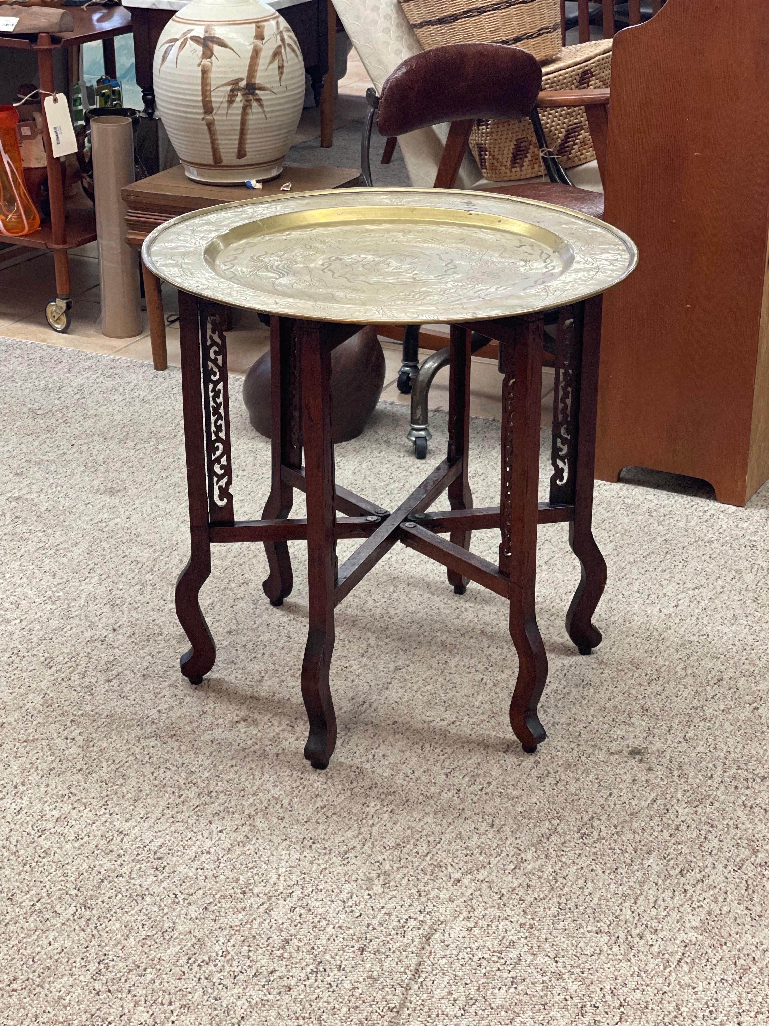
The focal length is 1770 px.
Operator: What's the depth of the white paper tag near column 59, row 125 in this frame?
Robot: 10.7 ft
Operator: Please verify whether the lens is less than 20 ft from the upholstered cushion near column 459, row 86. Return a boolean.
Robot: True
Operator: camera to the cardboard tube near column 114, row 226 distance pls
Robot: 10.8 ft
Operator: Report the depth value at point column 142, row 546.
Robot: 8.8 ft
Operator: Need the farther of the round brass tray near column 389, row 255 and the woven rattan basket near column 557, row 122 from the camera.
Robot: The woven rattan basket
